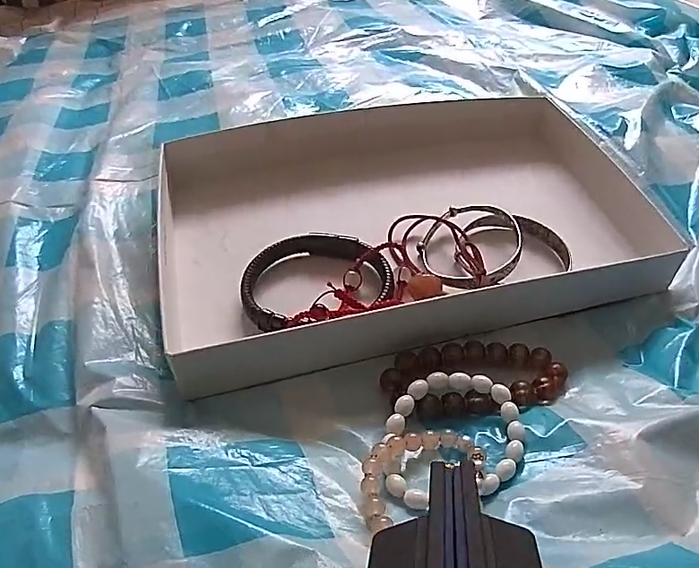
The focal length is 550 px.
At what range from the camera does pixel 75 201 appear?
0.367 m

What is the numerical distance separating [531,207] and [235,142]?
204 mm

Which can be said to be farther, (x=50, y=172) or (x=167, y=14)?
(x=167, y=14)

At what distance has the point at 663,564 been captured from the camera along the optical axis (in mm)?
145

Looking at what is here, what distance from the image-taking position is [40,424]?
24.0 centimetres

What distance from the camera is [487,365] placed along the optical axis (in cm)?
25.9

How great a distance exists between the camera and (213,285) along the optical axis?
0.995 feet

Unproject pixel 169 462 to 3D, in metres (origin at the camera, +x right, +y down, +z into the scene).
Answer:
(-0.073, 0.068, 0.202)

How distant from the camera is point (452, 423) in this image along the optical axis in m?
0.234

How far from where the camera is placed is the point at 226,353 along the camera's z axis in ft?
0.767

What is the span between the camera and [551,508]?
0.613 feet

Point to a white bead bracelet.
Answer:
[504, 439]

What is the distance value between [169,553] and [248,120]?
0.355m

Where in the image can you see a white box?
(193, 331)

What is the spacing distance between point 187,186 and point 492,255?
20.6 centimetres

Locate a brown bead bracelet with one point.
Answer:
[497,367]

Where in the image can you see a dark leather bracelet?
[264, 281]

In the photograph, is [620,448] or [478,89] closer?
[620,448]

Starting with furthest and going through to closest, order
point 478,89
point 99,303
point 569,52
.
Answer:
point 569,52
point 478,89
point 99,303

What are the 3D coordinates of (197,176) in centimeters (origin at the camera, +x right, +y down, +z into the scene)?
(-10.5, -7.4, 36.4)

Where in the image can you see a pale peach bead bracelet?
[386,467]

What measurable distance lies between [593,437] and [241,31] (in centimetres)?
63.3
